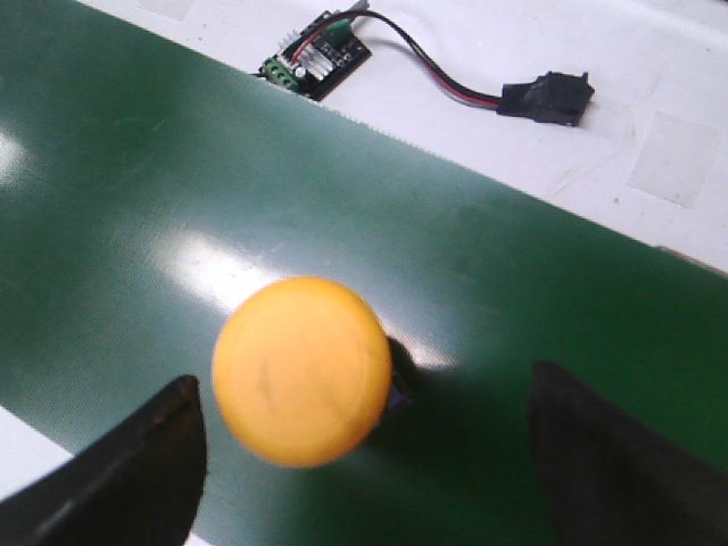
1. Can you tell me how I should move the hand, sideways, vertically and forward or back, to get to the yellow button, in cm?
1.5 left / 1.2 up / 0.1 back
